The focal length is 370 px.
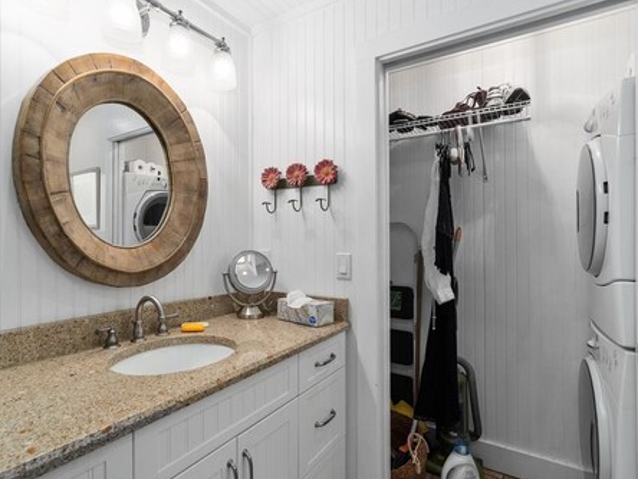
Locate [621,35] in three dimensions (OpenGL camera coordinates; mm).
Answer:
(1449, 991, -1979)

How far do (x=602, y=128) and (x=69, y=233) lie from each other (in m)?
1.98

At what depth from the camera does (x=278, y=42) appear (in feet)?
6.59

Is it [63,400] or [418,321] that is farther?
[418,321]

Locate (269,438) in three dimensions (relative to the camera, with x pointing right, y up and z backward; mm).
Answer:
(-173, -668, -1235)

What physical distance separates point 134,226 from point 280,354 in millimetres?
794

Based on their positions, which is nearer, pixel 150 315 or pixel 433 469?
pixel 150 315

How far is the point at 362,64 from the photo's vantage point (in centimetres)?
174

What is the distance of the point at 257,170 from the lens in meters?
2.06

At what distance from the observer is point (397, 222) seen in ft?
8.07

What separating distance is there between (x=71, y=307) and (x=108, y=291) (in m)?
0.15

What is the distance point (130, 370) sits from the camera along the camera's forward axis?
126cm

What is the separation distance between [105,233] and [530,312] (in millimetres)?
2160

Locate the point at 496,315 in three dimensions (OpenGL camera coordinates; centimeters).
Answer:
(99, -43, -224)

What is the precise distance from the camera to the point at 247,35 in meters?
2.09

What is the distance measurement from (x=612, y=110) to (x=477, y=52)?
3.56 feet

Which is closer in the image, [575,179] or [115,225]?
[115,225]

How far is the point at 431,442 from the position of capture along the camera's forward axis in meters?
2.30

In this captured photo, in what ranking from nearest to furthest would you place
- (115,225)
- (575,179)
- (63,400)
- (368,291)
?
(63,400) < (115,225) < (368,291) < (575,179)

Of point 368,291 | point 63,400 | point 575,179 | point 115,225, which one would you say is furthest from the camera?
point 575,179

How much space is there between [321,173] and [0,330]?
4.56 ft

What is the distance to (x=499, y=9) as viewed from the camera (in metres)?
1.48

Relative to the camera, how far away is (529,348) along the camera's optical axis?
85.1 inches
